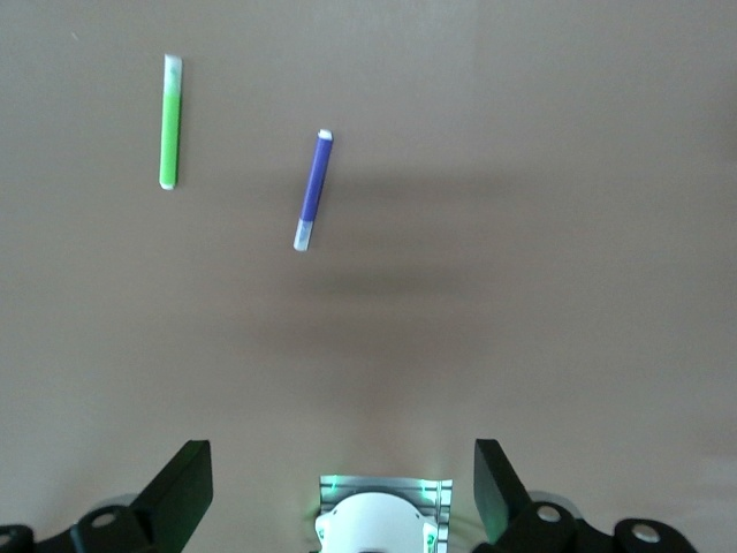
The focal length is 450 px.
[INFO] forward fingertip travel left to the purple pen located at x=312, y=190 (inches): 12.8
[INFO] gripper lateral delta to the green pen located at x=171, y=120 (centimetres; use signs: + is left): +19.5
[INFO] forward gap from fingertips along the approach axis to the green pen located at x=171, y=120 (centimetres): 30.6
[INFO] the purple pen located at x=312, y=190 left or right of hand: left
